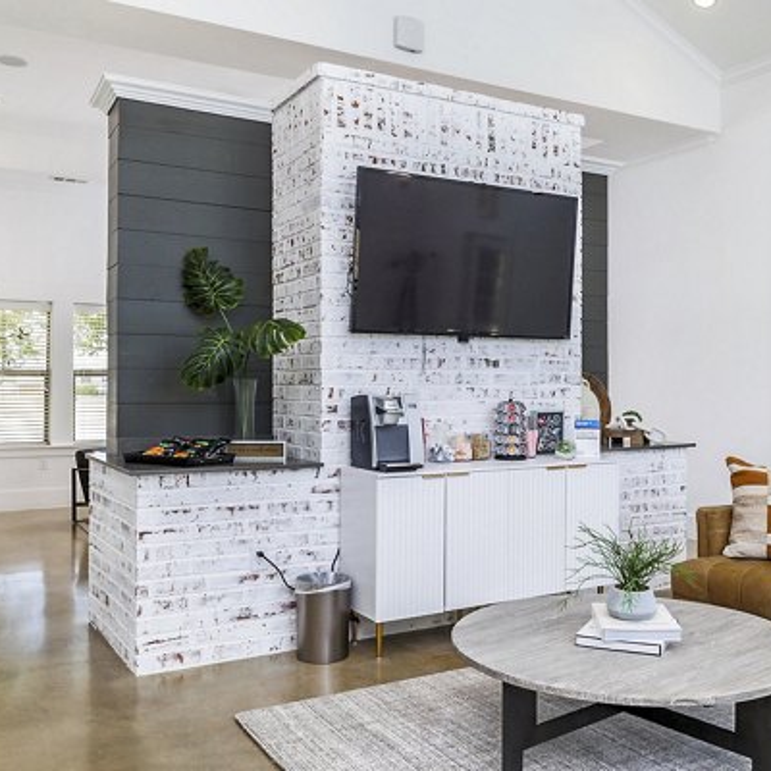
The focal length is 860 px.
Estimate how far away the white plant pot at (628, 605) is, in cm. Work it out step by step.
Opposite edges: (605, 602), (657, 606)
Physical span ≈ 16.8 cm
Span in the image = √((657 - 605)² + (606 - 602)²) = 52 px
Depth = focal length × physical span / span in the image = 860 × 16.8 / 52 = 277.8 cm
